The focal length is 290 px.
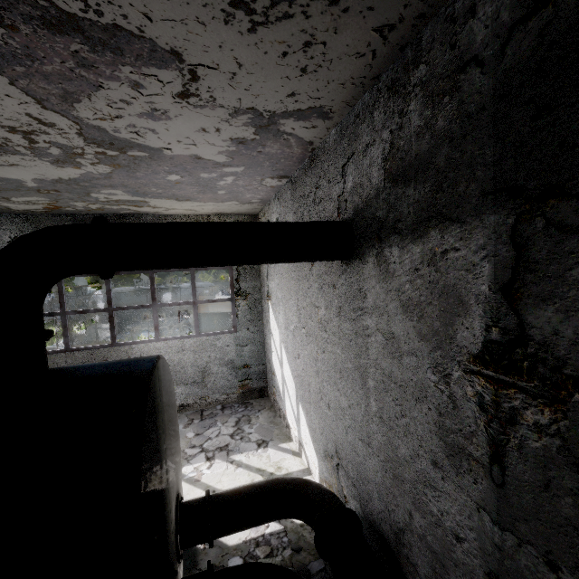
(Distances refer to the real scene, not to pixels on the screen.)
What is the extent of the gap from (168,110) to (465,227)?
12.3 ft

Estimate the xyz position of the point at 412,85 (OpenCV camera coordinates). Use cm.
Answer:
(121, -201, 285)

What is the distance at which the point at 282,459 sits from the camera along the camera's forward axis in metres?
7.37

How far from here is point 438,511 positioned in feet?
9.63

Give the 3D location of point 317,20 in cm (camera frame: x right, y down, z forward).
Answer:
(24, -232, 250)

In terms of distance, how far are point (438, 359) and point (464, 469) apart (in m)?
0.96

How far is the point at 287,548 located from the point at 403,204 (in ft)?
19.1

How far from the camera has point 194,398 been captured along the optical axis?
10297mm

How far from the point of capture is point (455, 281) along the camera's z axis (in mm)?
2533

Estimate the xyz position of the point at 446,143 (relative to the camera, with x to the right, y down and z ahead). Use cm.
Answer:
(136, -127, 252)

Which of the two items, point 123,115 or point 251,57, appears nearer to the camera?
point 251,57

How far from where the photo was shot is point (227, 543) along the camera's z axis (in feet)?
16.9

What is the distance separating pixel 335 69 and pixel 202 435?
9243mm

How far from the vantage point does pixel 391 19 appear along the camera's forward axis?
2533 mm

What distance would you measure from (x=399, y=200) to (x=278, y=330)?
6290 millimetres

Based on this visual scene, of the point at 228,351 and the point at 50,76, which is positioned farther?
the point at 228,351

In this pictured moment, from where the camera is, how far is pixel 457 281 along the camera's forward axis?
2.51 meters

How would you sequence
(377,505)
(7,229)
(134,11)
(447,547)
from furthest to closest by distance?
1. (7,229)
2. (377,505)
3. (447,547)
4. (134,11)

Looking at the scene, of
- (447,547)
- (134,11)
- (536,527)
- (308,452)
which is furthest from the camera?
(308,452)

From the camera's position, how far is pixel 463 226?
2414mm

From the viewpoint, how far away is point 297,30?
2.59 m

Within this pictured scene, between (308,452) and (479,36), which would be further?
(308,452)

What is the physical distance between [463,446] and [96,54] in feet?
16.2
